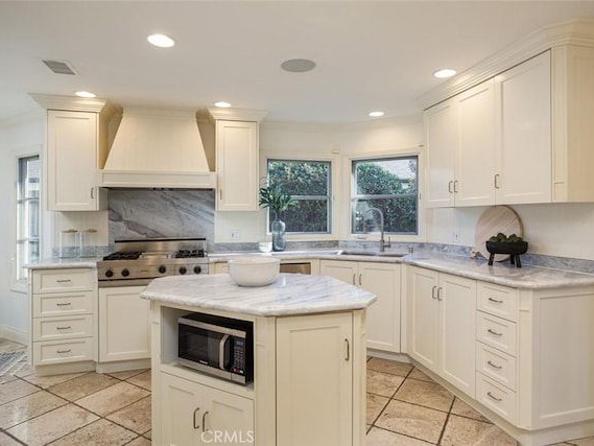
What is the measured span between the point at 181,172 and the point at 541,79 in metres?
3.03

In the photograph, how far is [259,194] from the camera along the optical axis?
4.04 m

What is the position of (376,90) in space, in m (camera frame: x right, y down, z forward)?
(0.71, -1.18, 3.23)

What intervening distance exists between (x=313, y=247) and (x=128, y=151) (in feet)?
7.27

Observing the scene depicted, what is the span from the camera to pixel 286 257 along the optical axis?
3.64 m

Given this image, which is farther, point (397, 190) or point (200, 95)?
point (397, 190)

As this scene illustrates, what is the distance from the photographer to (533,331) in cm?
210

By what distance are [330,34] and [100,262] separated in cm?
265

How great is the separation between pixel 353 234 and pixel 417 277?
1261 mm

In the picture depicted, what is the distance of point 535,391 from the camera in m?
2.11

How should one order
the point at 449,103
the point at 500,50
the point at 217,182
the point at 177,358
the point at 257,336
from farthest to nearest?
1. the point at 217,182
2. the point at 449,103
3. the point at 500,50
4. the point at 177,358
5. the point at 257,336

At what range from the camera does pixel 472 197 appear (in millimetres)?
2880

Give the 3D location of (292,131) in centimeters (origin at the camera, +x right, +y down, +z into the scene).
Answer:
(-5, -110, 437)

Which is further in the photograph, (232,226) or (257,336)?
(232,226)

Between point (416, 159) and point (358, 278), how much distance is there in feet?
5.06

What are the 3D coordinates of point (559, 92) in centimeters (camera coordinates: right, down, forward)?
(159, -79, 218)

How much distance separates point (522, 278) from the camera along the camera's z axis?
221 cm

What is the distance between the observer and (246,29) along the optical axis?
2.19m

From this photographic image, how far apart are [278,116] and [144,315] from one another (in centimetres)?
245

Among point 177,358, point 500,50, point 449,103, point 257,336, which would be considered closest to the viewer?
point 257,336

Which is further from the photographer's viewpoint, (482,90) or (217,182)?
(217,182)

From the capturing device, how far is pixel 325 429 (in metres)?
1.75

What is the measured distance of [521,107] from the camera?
7.92ft
